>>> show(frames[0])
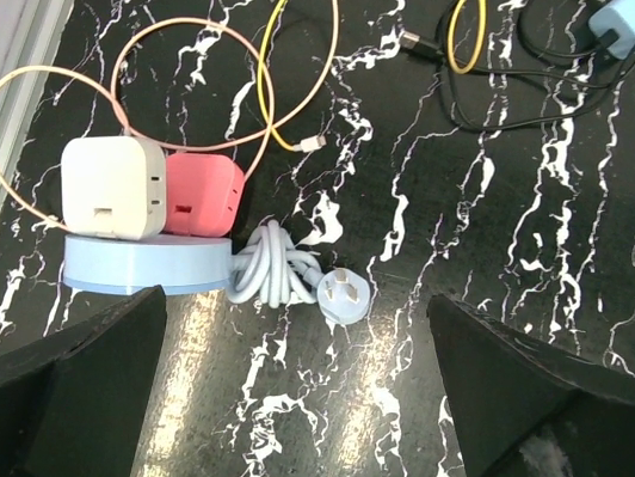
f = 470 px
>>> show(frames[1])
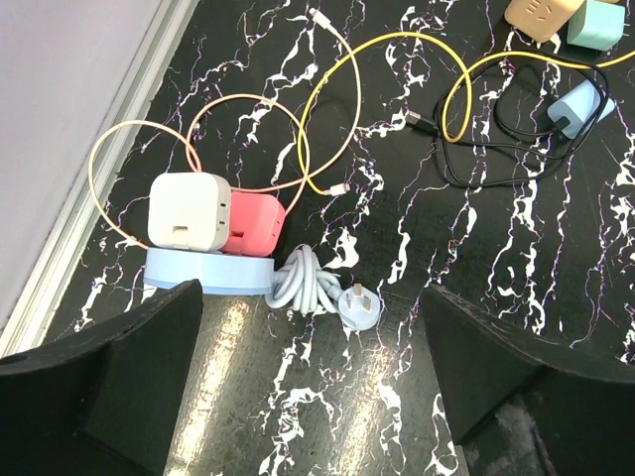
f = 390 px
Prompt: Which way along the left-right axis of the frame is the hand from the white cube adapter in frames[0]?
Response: right

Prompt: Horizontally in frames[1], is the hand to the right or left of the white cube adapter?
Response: right

